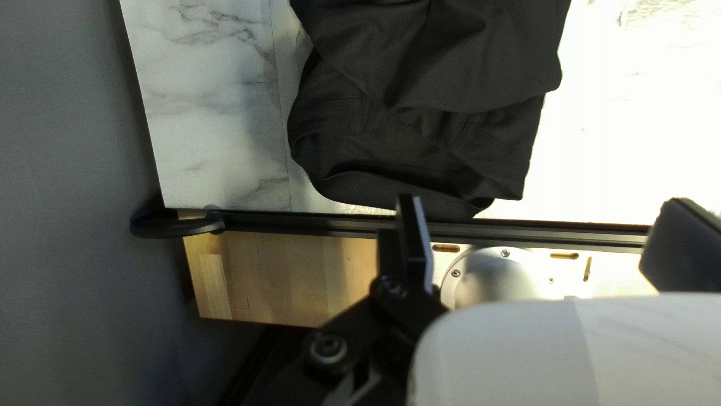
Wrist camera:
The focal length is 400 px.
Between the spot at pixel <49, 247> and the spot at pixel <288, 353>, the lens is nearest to the spot at pixel <49, 247>.
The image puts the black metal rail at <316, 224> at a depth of 18 inches.
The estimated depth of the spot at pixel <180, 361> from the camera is 23 inches.
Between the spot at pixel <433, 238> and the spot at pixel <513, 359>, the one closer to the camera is the spot at pixel <513, 359>.
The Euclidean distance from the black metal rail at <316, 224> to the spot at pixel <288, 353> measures 18 inches.
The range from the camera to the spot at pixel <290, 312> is 20 inches.
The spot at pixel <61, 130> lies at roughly 15 inches from the camera.
